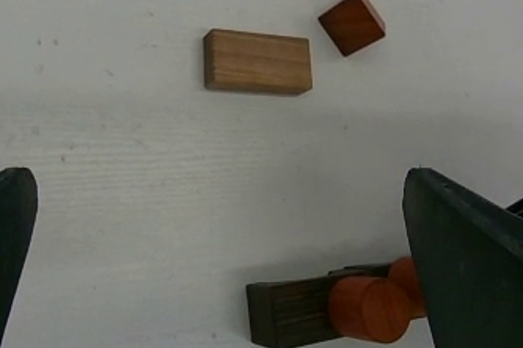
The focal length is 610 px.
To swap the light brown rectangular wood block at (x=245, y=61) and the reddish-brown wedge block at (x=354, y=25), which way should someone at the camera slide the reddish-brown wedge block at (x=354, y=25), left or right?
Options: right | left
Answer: left
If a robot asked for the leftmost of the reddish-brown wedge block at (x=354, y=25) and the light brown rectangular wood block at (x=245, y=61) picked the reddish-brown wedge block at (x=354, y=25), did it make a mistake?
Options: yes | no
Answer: yes
